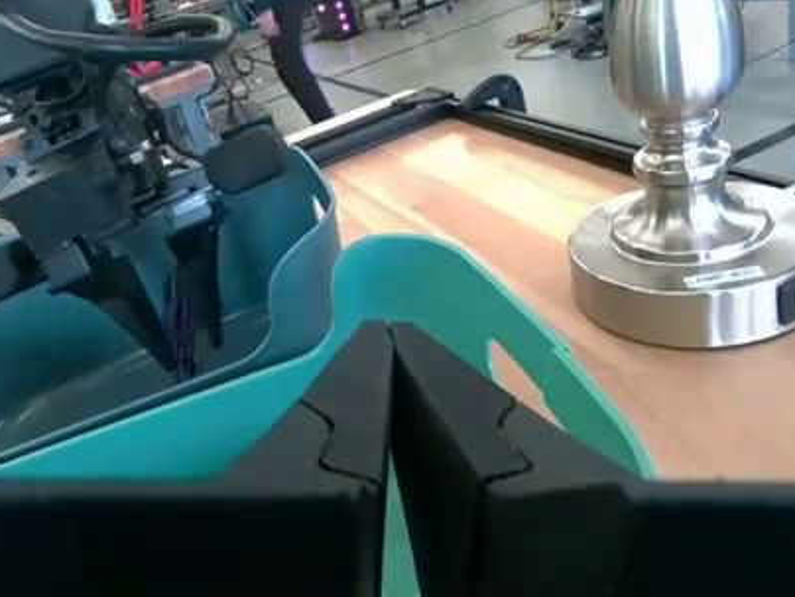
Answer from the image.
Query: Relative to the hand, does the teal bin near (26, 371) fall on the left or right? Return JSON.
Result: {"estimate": "left"}
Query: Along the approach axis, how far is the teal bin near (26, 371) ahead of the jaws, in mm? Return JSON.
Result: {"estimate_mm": 299}
